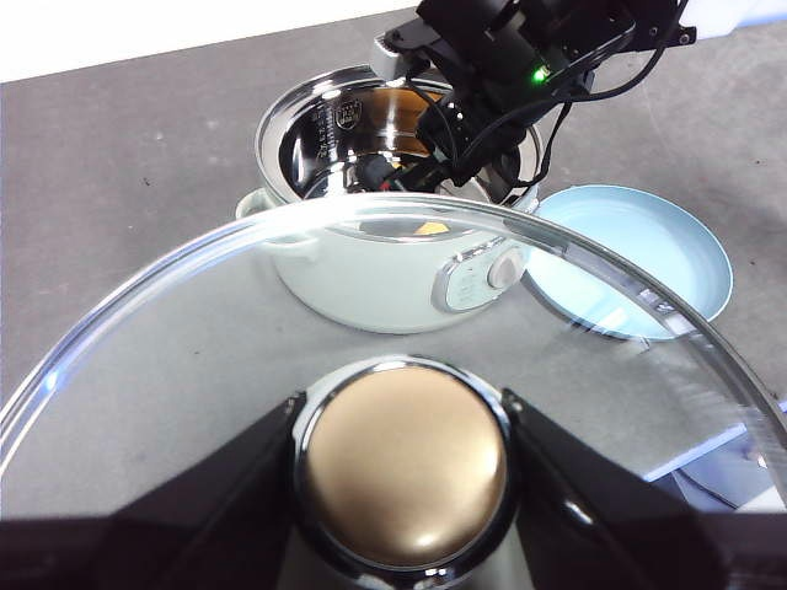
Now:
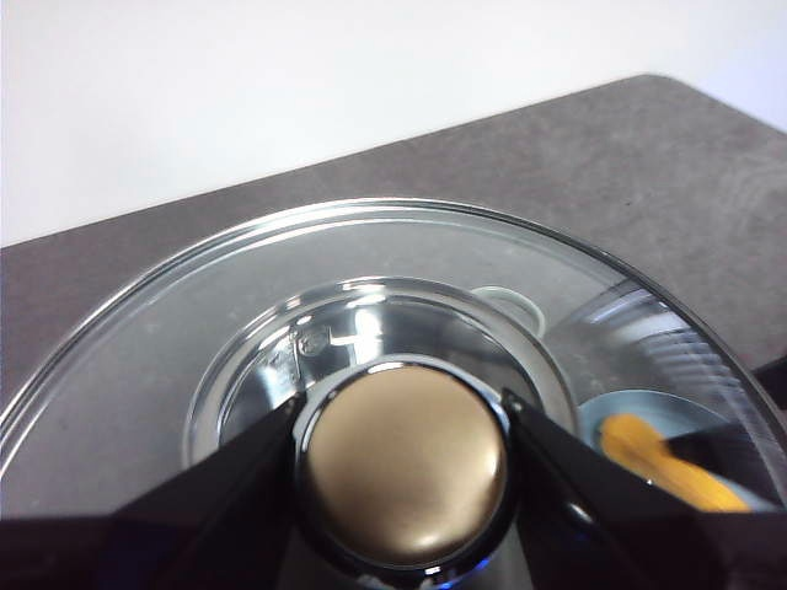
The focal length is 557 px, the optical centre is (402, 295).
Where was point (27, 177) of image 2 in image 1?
out of view
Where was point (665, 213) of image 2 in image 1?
[663, 73]
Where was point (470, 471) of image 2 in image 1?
moved
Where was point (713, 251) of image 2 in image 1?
[698, 104]
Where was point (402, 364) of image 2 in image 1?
moved
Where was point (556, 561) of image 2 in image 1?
on the gripper
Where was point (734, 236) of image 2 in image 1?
[720, 95]
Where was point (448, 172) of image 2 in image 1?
hidden
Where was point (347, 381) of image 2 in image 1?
moved
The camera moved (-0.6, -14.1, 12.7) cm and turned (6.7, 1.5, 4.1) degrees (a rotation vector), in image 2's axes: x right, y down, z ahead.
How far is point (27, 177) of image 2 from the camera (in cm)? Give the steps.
Match in image 1: out of view, so can't triangulate
Depth by eye ≈ 62.1 cm
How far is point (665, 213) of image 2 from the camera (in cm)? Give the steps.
Match in image 1: (663, 73)
Lens distortion: small
With the camera's turn undone = (663, 73) rotated by (-6.7, -1.5, -4.1) degrees = (622, 131)
Parallax in y = 131 - 213 = -82 px
Pixels from centre = 131 - 295 = -164 px
Depth = (focal length * move down - pixels from centre * move ahead) / parallax = (557 * (-14.1) - (-164) * 12.7) / (-82) = (-7853.7 - (-2082.8)) / (-82) = -5770.9 / (-82) = 70.4 cm
